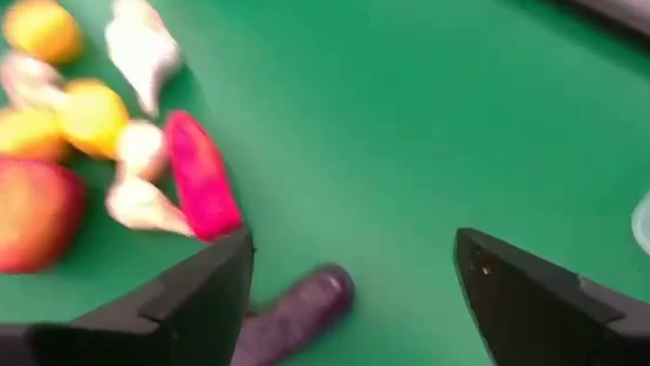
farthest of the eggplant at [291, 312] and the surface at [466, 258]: The eggplant at [291, 312]
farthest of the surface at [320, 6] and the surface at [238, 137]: The surface at [320, 6]
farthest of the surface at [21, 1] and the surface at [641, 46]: The surface at [21, 1]
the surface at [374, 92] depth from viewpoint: 33.3cm
